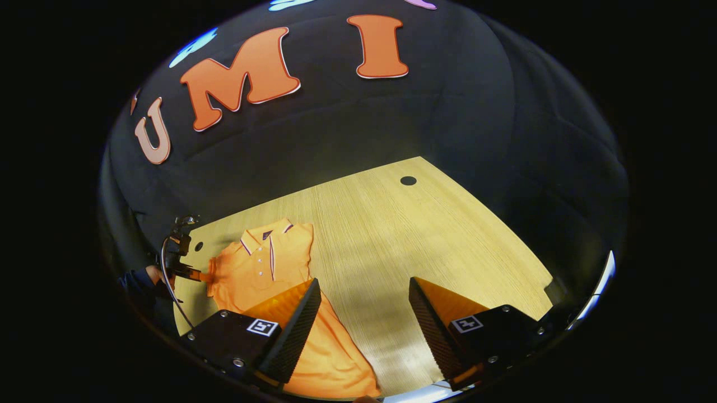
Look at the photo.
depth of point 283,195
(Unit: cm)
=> About 60.0 cm.
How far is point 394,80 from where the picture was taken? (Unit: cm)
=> About 37.4 cm.
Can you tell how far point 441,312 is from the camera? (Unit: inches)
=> About 3.2 in.
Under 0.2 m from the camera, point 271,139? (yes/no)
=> No.
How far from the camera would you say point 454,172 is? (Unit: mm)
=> About 637 mm.
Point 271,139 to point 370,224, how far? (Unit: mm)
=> About 381 mm.
